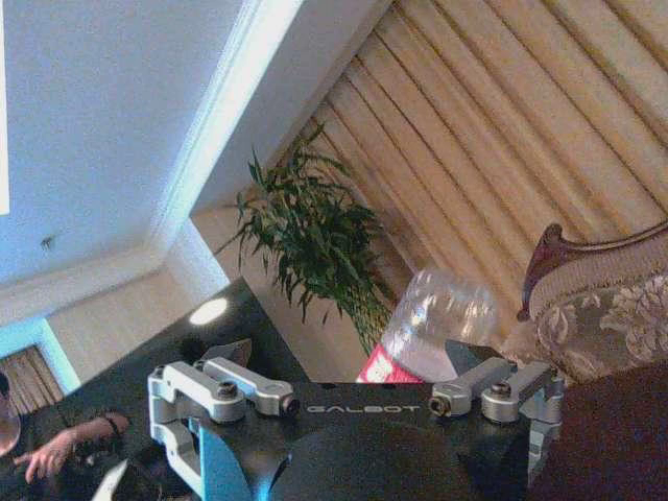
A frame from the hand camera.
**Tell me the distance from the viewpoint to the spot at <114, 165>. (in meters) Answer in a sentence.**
It's 2.31 m away.

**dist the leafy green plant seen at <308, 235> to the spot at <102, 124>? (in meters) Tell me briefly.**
1.16 m or so.

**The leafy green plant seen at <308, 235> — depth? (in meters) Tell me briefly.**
2.25 m or so.

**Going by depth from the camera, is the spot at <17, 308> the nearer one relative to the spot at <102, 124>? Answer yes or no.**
no

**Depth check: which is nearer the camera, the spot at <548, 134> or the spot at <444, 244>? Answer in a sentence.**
The spot at <548, 134> is nearer the lens.

